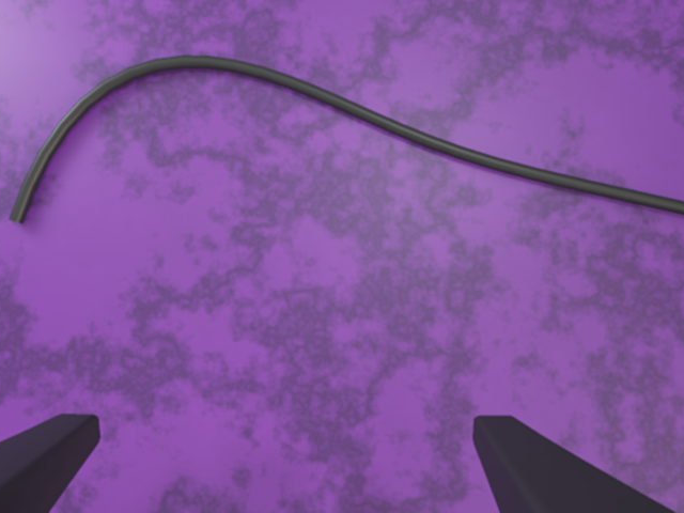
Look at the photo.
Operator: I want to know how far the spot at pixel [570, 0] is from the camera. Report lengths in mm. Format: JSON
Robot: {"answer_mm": 257}
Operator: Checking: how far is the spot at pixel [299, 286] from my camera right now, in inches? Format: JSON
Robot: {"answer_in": 9.8}
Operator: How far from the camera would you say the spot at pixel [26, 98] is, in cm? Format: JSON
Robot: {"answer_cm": 26.2}
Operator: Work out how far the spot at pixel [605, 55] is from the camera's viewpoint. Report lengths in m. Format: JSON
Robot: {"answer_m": 0.254}
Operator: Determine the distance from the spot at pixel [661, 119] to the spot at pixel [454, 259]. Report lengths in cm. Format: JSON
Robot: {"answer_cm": 12.3}
